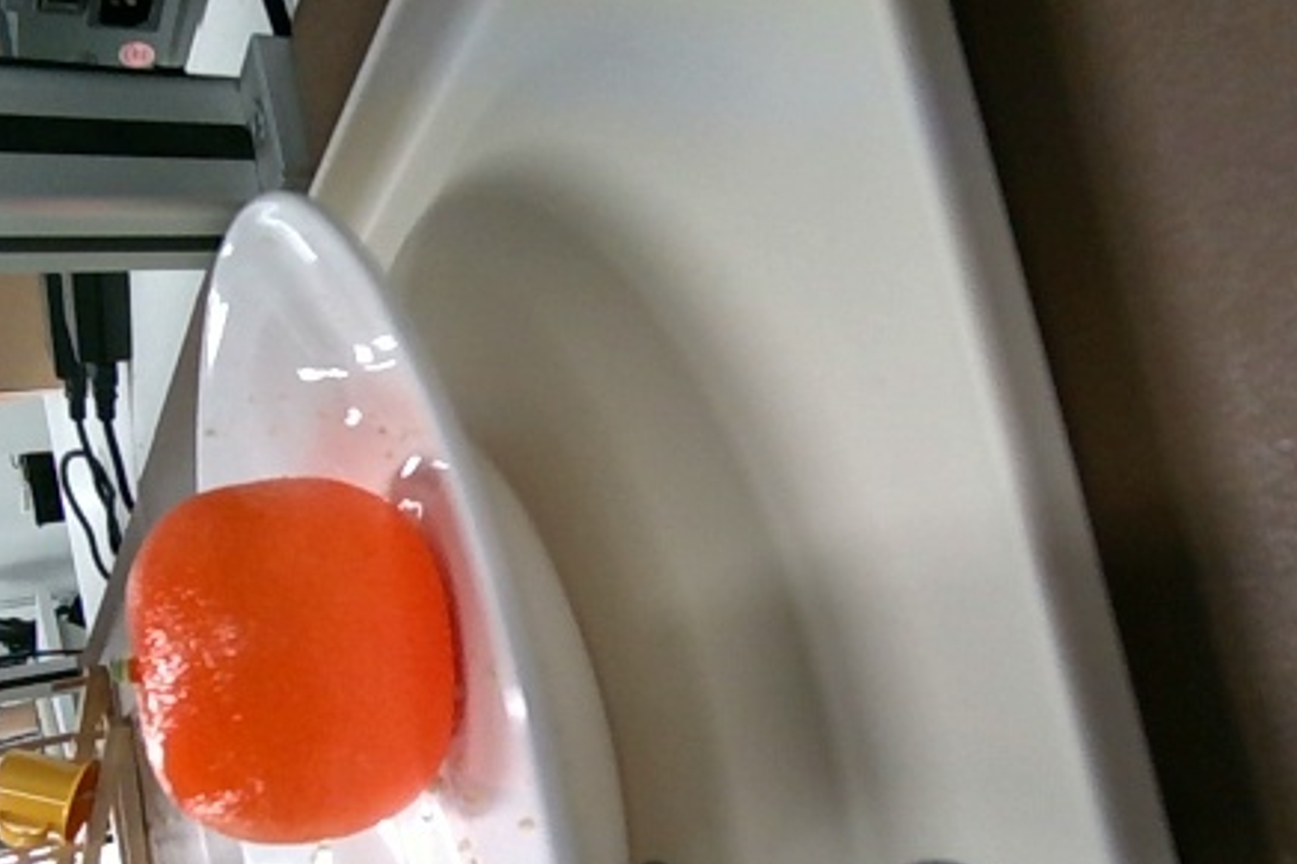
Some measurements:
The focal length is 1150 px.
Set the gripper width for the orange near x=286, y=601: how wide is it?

Approximately 5.3 cm

